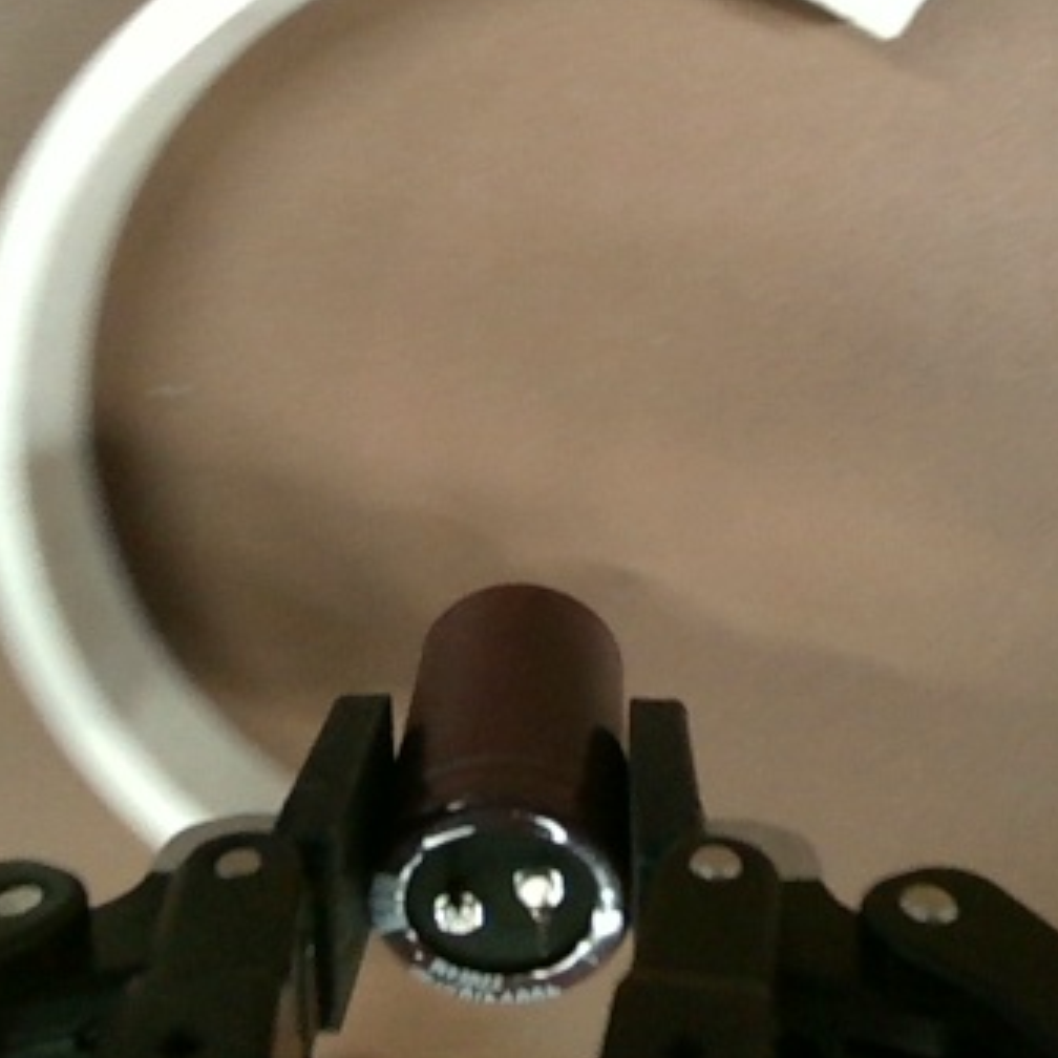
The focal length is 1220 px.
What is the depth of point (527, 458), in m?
0.19
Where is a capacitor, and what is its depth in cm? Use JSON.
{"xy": [499, 898], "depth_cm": 12.8}
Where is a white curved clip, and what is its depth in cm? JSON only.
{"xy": [143, 735], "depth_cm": 17.9}
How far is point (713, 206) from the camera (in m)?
0.18
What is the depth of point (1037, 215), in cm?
18.3
